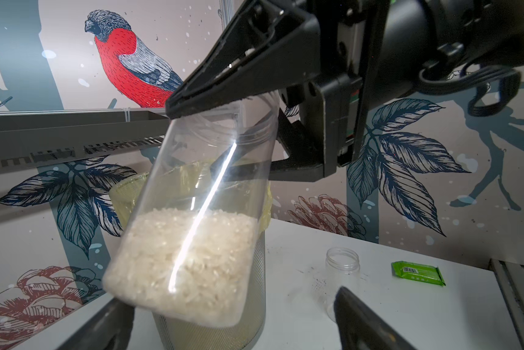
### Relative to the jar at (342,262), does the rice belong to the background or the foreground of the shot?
the foreground

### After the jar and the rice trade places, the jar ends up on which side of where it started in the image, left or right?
left

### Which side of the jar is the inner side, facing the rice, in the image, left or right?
left

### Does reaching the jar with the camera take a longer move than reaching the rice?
yes

